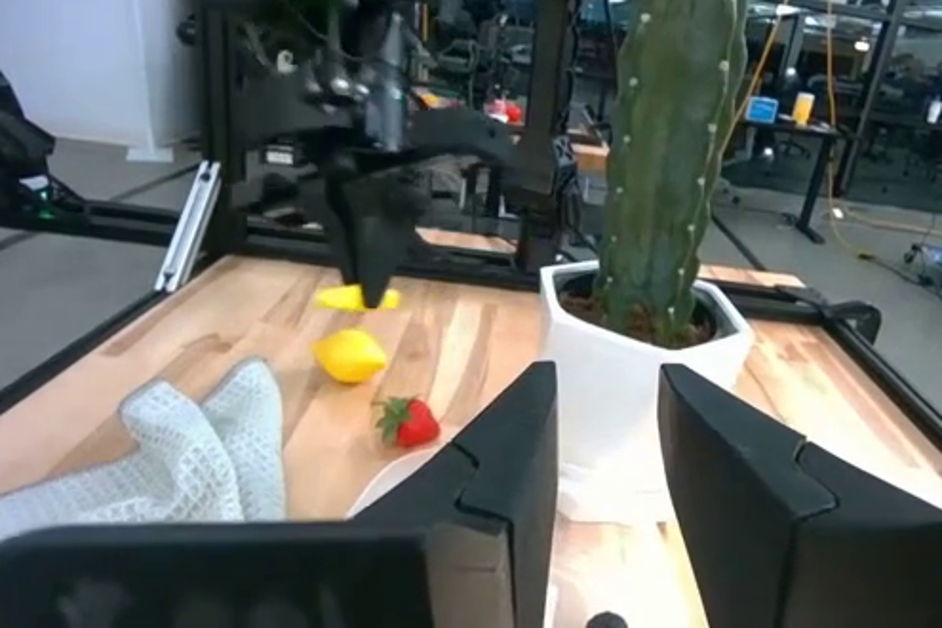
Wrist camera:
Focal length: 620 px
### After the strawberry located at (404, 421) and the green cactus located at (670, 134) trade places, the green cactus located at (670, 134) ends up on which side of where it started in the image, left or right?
left

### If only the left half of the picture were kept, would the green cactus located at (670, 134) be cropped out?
yes

